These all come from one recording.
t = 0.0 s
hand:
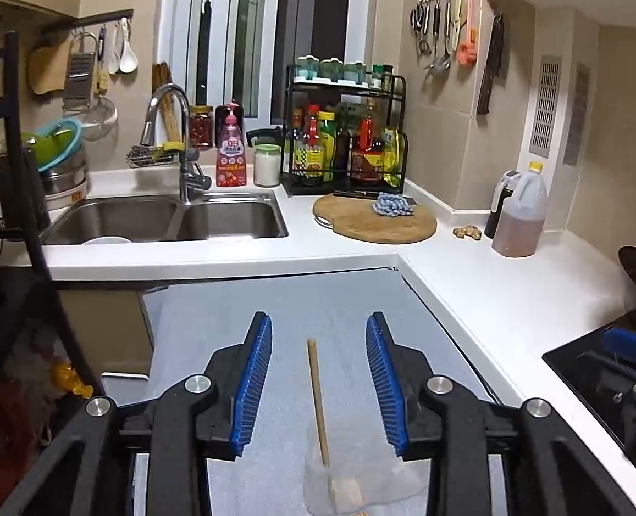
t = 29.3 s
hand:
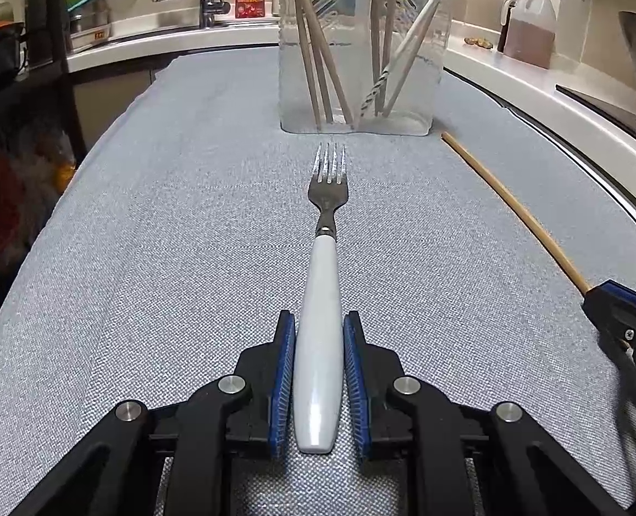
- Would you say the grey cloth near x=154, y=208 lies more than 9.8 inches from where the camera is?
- no
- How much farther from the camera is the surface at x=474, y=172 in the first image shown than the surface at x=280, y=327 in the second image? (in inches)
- 28.2 inches
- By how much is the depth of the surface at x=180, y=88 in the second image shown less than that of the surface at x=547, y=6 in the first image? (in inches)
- 7.2 inches
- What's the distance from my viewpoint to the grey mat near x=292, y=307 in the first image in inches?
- about 24.8 inches
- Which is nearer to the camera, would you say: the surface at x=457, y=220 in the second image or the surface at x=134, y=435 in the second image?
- the surface at x=134, y=435 in the second image
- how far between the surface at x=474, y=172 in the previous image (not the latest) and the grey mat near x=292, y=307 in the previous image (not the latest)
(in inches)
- about 24.0 inches
